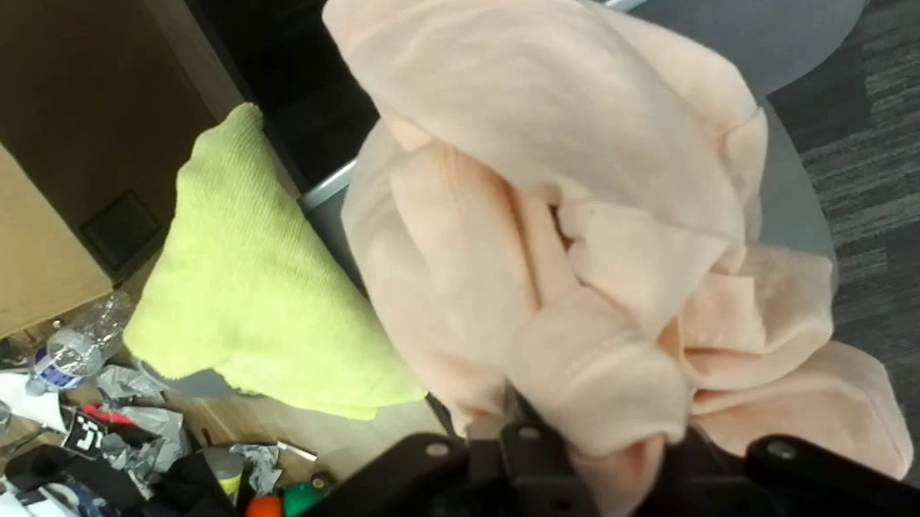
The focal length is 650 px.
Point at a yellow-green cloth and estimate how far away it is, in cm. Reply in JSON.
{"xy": [253, 311], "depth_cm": 31.4}
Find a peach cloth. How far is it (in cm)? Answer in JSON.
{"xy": [572, 275], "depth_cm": 15.0}
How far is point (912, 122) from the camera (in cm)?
125.4
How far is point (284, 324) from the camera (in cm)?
32.3
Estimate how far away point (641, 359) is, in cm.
13.2
